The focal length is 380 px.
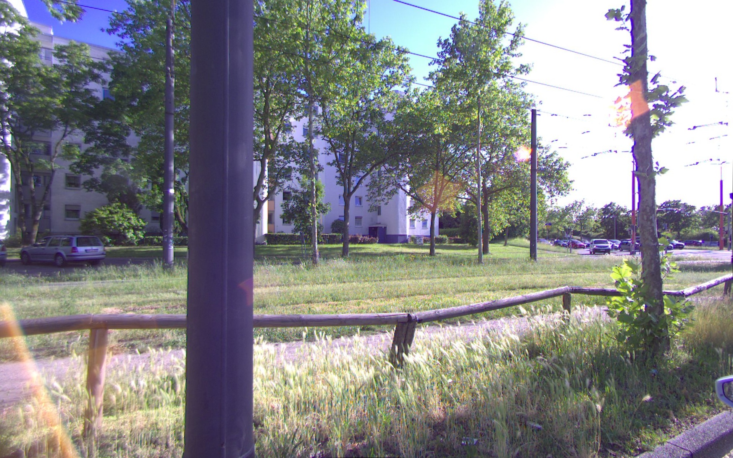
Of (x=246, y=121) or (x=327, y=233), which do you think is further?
(x=327, y=233)

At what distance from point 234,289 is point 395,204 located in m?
43.2

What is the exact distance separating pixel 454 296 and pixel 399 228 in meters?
43.9

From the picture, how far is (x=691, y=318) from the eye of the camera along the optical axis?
4.93m

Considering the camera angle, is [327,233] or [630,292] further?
[327,233]

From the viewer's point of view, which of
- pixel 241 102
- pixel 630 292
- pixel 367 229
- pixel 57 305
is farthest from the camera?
pixel 367 229

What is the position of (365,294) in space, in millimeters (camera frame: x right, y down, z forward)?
(-91, 1373, 8633)

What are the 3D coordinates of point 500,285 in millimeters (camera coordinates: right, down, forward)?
(3622, 1437, 10400)

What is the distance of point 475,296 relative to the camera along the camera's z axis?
336 inches

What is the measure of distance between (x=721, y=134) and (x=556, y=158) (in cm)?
1342

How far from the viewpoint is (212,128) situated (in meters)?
1.80

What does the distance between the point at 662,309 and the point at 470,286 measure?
563 cm

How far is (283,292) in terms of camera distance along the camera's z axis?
8380 millimetres

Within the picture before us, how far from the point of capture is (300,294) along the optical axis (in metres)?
8.38

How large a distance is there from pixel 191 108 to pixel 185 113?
4cm

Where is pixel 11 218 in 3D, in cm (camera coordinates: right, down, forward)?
(-2971, -107, 3121)

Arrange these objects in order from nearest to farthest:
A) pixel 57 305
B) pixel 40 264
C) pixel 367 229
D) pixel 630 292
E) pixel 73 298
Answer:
pixel 630 292, pixel 57 305, pixel 73 298, pixel 40 264, pixel 367 229

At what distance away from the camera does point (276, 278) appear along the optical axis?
36.8 ft

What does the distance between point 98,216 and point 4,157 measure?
24.7 ft

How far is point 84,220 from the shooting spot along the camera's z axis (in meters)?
31.9

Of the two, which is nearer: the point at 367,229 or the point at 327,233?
the point at 327,233

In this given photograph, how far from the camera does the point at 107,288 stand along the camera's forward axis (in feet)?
29.8

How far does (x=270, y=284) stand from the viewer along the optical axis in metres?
10.1
